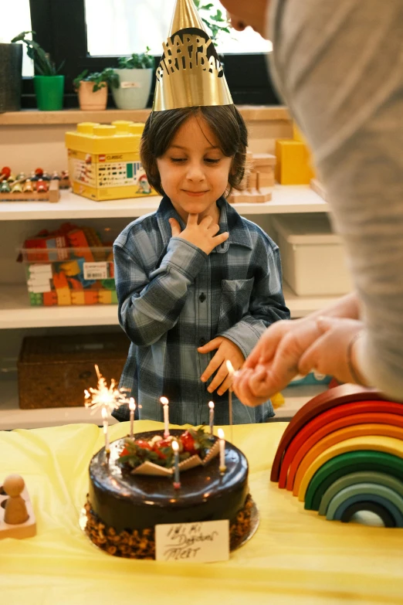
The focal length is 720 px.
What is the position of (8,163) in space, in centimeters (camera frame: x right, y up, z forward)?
(-74, 53, 278)

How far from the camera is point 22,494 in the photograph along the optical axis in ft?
3.90

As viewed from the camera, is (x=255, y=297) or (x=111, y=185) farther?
(x=111, y=185)

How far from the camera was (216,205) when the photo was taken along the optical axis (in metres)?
1.68

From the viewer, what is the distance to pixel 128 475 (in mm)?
1104

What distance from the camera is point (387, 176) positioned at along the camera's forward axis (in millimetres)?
496

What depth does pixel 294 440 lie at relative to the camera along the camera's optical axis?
1235mm

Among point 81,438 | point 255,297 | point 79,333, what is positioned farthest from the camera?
point 79,333

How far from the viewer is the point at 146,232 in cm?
164

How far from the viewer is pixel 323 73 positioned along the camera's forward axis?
0.49m

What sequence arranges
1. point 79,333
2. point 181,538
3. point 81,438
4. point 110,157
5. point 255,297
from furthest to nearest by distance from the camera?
1. point 79,333
2. point 110,157
3. point 255,297
4. point 81,438
5. point 181,538

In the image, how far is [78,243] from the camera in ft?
8.21

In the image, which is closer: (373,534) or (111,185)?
(373,534)

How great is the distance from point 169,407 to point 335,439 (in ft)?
1.76

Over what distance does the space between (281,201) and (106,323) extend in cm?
73

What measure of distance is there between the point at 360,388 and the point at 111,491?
1.46 ft

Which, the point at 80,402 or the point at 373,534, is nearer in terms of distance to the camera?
the point at 373,534

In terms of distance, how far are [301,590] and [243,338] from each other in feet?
2.10

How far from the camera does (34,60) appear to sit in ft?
9.09

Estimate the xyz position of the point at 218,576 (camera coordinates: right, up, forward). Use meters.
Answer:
(0.02, -0.38, 1.00)

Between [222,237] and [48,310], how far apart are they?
107 centimetres

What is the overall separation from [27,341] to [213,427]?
4.90 ft

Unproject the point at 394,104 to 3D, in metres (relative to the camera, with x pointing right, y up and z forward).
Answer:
(0.13, 0.13, 0.48)
